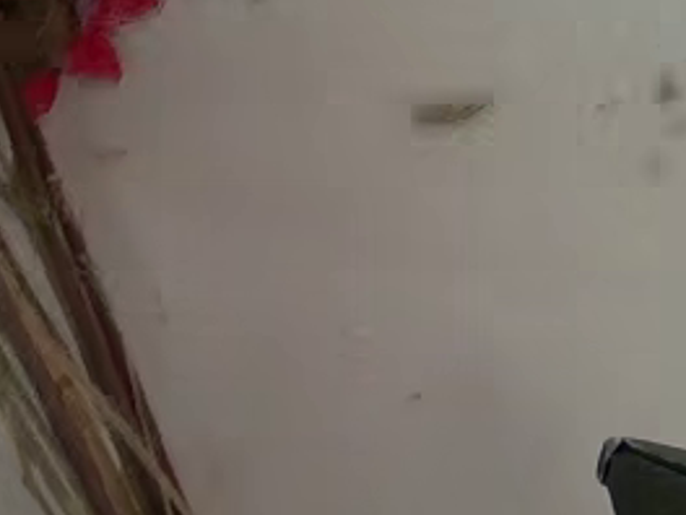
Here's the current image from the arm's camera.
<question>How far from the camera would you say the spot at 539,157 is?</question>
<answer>7 in.</answer>
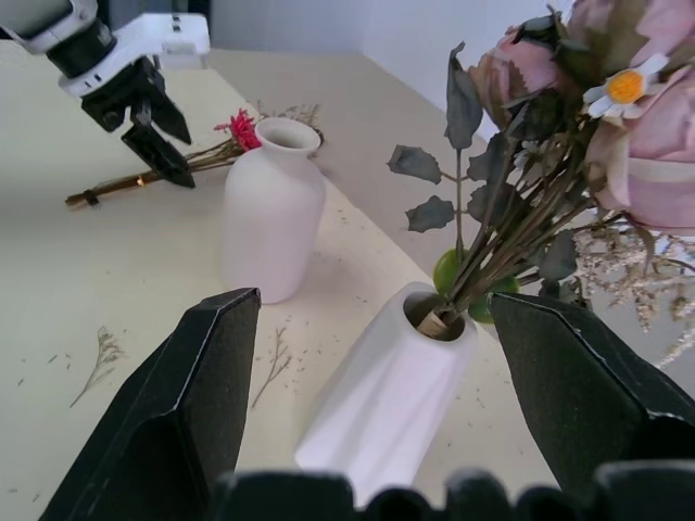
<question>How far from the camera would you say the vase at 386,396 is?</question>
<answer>8 in.</answer>
